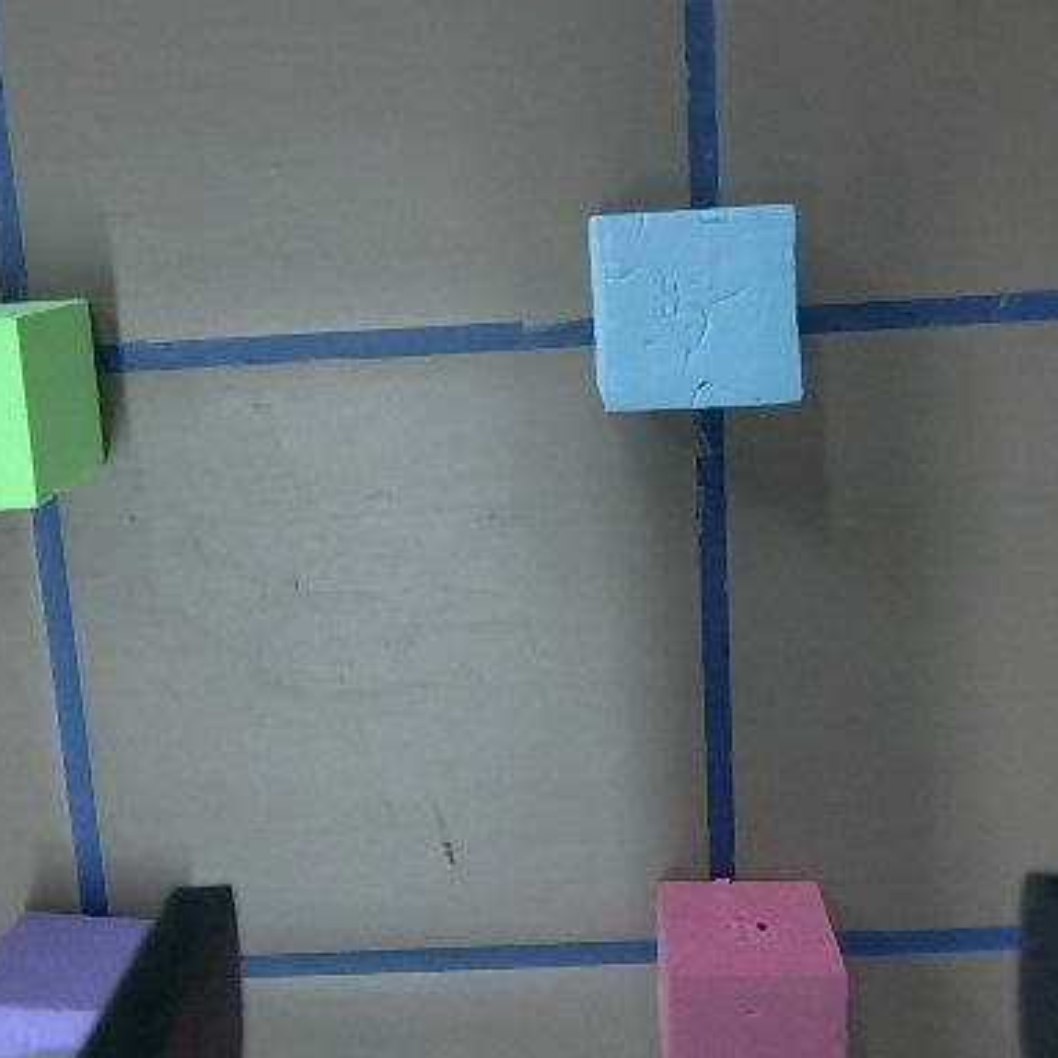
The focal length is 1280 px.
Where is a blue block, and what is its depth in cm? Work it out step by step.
Location: (694, 288)
Edge pixels: (596, 314), (794, 303)
Span in the image = √((794 − 596)² + (314 − 303)²) = 198 px
Actual span ≈ 6.0 cm
Depth = focal length × actual span ÷ span in the image = 1280 × 6.0 ÷ 198 = 38.8 cm
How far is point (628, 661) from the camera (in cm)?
47.0
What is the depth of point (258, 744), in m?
0.48
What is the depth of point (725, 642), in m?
0.47
